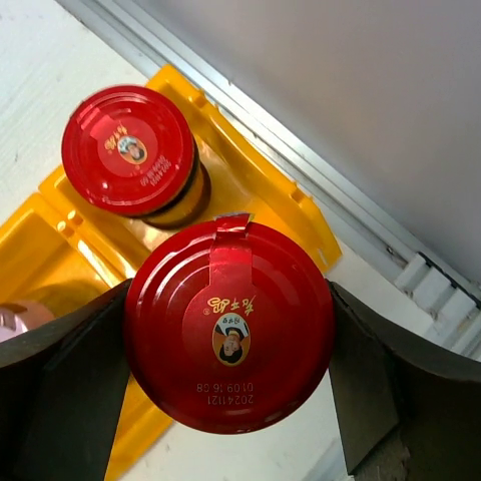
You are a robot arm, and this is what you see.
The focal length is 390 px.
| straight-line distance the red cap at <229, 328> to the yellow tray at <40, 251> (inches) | 9 |
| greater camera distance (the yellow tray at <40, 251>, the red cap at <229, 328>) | yellow tray |
